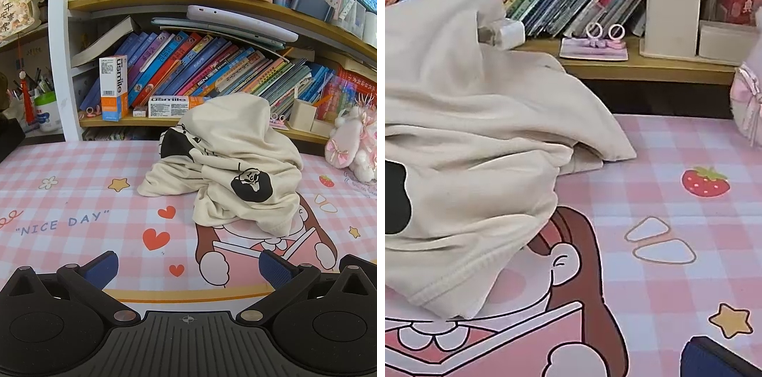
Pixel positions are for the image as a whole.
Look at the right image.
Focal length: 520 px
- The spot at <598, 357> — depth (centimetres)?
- Approximately 25.7 cm
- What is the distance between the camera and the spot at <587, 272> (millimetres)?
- Approximately 308 mm
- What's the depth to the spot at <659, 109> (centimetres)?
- Approximately 51.1 cm
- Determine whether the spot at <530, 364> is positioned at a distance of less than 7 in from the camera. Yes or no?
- No
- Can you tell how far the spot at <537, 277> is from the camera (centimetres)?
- Approximately 30.1 cm
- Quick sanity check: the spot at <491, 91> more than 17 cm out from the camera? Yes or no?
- Yes
